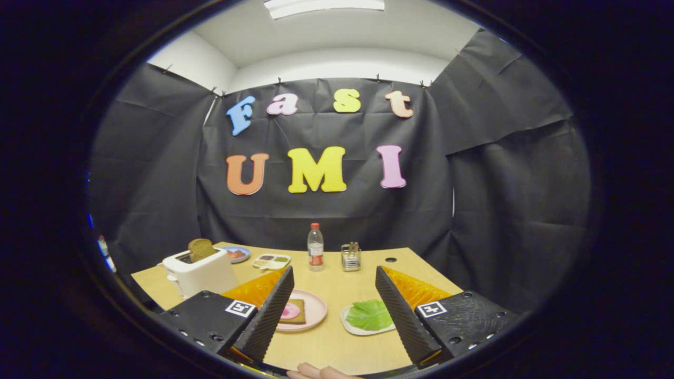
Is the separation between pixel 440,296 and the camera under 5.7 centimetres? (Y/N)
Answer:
N
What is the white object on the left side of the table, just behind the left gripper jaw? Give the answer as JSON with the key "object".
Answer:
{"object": "toaster"}
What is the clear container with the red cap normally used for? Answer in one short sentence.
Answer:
It is normally used for holding a drink.
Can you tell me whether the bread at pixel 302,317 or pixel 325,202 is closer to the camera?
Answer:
bread at pixel 302,317
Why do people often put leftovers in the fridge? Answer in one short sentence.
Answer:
The cold slows the growth of germs, so the food stays safe to eat for longer.
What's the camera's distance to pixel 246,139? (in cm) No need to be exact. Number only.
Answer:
101
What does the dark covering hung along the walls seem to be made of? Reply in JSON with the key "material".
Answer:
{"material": "fabric"}
